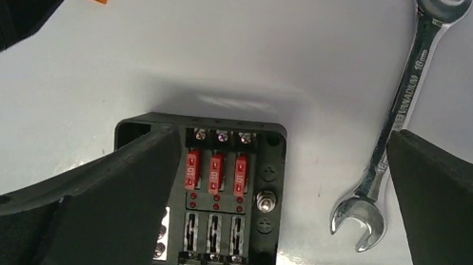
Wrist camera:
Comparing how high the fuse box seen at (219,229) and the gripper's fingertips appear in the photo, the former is lower.
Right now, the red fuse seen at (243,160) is 2 inches from the gripper tips.
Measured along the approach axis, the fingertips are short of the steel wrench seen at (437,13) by 3 inches.
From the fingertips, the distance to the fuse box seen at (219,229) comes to 3 inches.
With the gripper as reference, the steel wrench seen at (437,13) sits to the right.
